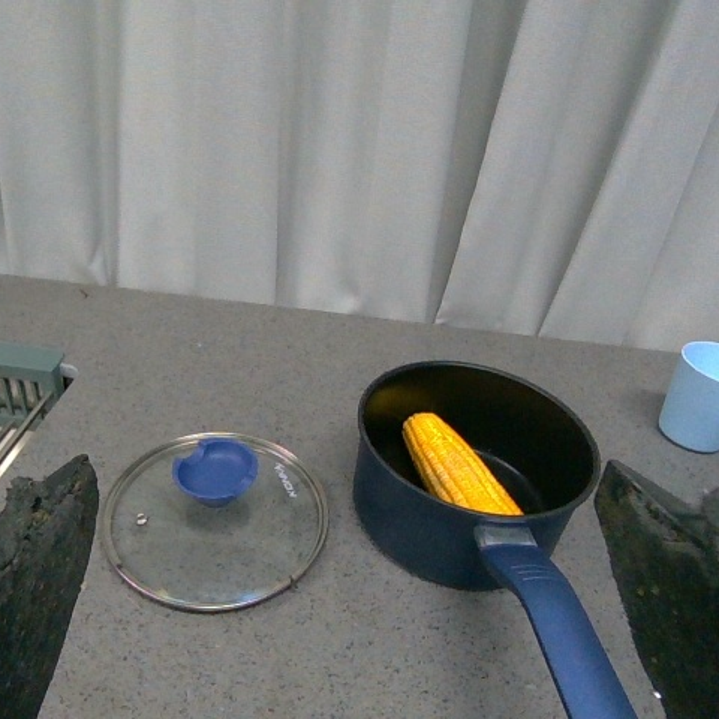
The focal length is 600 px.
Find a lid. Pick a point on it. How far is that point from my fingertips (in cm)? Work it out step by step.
Where the fingertips would meet: pixel (347, 476), depth ≈ 10.2 cm
Lid: pixel (195, 554), depth ≈ 42.3 cm
Ahead = object depth − fingertip depth = 42.3 − 10.2 = 32.1 cm
Right of the fingertips ≈ -7.5 cm
Down from the fingertips ≈ 11.4 cm
Distance = √(ahead² + right² + down²) = √(32.1² + (-7.5)² + 11.4²) = 34.9 cm
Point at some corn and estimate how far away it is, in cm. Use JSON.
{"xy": [453, 471], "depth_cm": 42.8}
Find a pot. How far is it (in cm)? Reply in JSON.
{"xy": [535, 445], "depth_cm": 47.7}
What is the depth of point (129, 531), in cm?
43.7
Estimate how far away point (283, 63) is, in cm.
60.3
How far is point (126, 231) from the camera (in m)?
0.725
